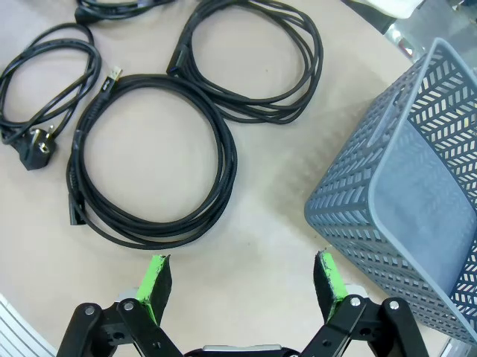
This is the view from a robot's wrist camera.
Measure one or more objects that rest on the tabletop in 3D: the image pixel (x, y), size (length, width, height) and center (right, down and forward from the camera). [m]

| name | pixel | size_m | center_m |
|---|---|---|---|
| black power cord | [88, 206] | [0.170, 0.164, 0.016] | [-0.084, -0.020, 0.244] |

